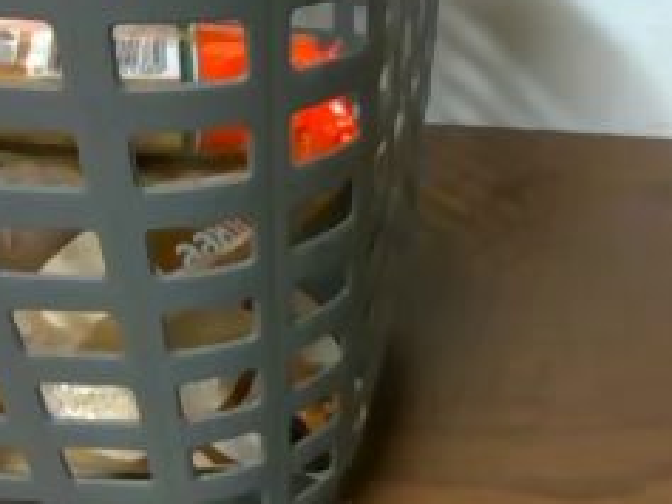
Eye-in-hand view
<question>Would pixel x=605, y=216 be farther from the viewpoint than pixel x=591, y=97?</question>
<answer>No</answer>
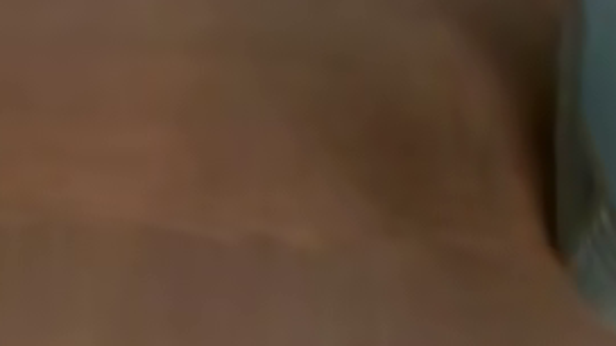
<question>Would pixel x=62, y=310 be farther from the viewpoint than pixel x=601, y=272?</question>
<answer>Yes</answer>
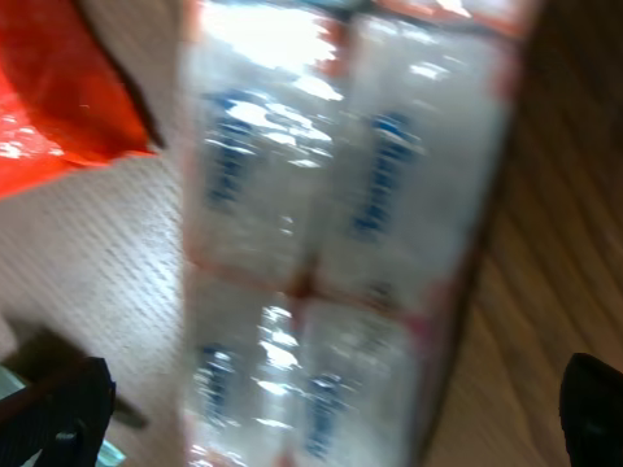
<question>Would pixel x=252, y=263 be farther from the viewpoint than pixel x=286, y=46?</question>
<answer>Yes</answer>
